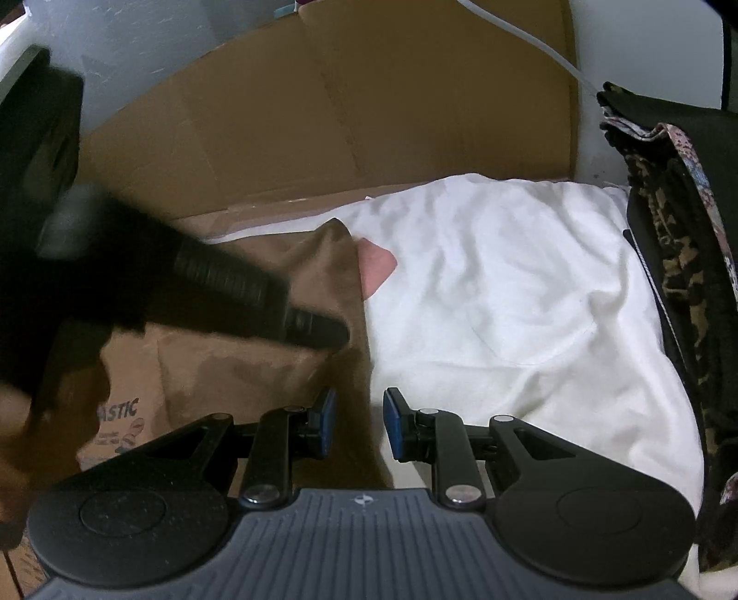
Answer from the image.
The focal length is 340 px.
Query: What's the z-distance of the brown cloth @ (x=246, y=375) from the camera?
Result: approximately 21.4 centimeters
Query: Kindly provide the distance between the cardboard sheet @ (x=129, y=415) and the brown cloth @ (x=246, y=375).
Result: approximately 11.6 centimeters
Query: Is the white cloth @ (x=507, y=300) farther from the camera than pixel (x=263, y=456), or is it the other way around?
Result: the white cloth @ (x=507, y=300)
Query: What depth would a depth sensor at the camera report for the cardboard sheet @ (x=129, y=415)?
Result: approximately 21.5 centimeters
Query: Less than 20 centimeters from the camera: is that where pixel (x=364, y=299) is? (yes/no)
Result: no
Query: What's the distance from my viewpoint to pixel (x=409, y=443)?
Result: approximately 9.2 centimeters
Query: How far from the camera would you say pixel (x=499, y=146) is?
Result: approximately 28.3 centimeters
